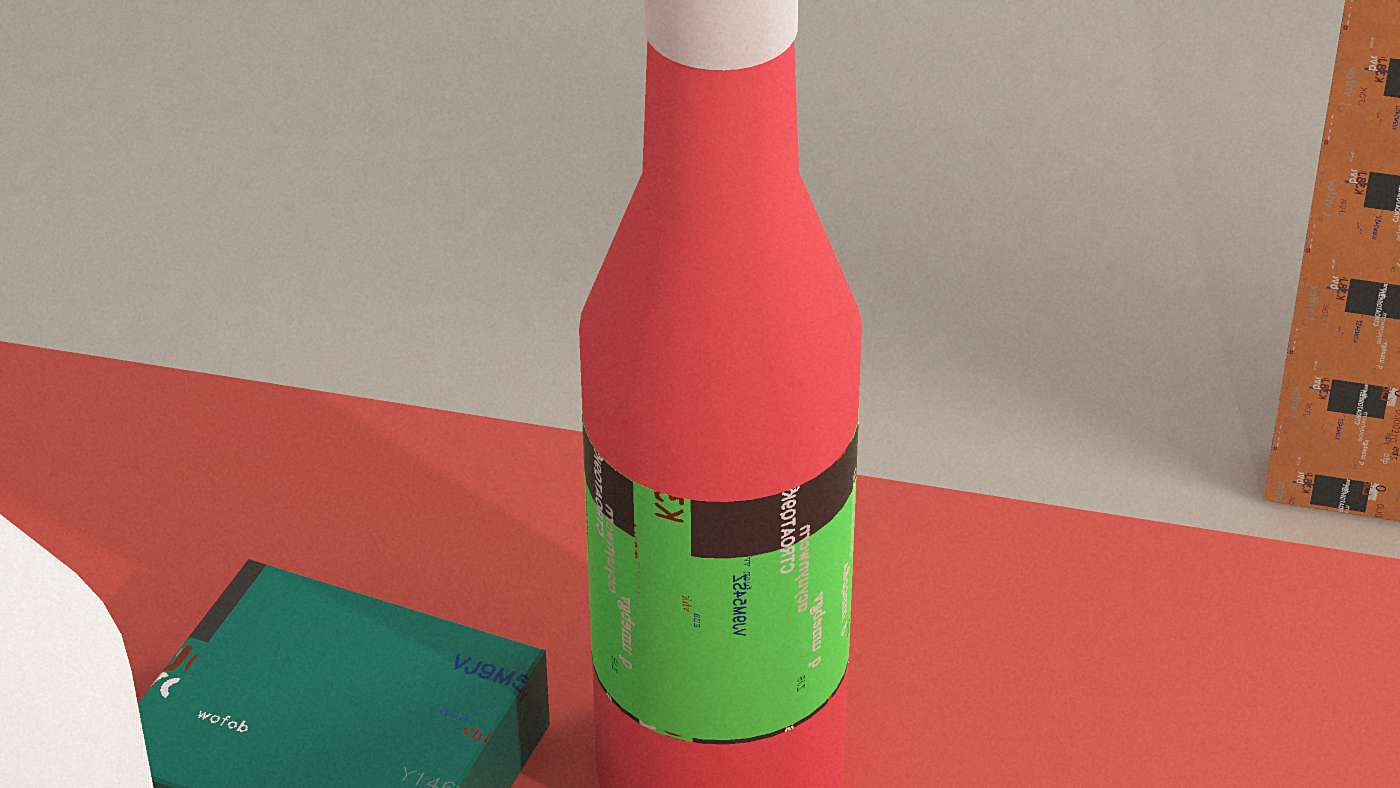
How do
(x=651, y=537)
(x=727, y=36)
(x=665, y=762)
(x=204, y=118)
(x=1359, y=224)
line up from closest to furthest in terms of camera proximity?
(x=727, y=36) → (x=651, y=537) → (x=665, y=762) → (x=1359, y=224) → (x=204, y=118)

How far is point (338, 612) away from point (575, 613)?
2.68 inches

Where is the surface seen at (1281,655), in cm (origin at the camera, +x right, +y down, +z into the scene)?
(14.6, 6.6, 74.5)

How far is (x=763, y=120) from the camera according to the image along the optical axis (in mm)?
578

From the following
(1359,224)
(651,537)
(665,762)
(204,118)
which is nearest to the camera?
(651,537)

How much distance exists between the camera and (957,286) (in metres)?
2.234

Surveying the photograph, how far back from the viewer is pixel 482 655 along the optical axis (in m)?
0.708

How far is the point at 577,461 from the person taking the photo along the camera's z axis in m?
0.801

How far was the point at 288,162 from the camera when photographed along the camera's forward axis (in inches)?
92.73

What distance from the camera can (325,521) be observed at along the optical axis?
783 millimetres

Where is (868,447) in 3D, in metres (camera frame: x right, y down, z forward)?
(0.119, 0.038, 2.098)

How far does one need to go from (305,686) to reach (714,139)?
196 mm

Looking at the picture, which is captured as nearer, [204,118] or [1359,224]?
[1359,224]

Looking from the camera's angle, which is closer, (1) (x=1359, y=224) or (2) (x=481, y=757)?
(2) (x=481, y=757)

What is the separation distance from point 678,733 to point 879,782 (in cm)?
6.8

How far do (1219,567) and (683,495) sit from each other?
204 millimetres

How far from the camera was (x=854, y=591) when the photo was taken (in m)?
0.763

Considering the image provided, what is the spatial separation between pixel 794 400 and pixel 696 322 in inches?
1.08

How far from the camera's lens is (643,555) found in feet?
2.092

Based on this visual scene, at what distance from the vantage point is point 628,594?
0.649 metres

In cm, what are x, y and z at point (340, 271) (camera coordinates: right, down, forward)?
(-27.3, -9.3, 225.1)

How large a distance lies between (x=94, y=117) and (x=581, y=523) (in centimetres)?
170.4
